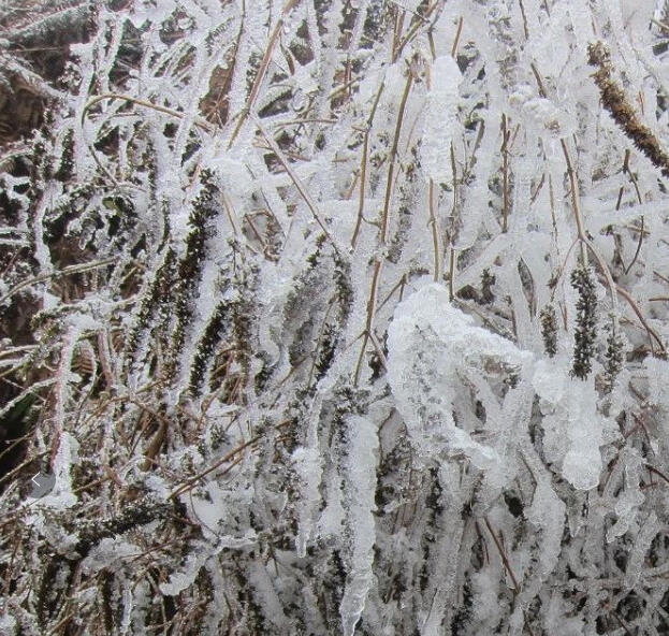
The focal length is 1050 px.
A ruler laid along the frozen seed head at (x=584, y=322) would read about 93 mm.
The camera sees the frozen seed head at (x=584, y=322) at a depth of 864 mm.
The frozen seed head at (x=584, y=322) has a width of 17 mm.
The breadth of the clump of ice at (x=441, y=370) is about 115 mm.
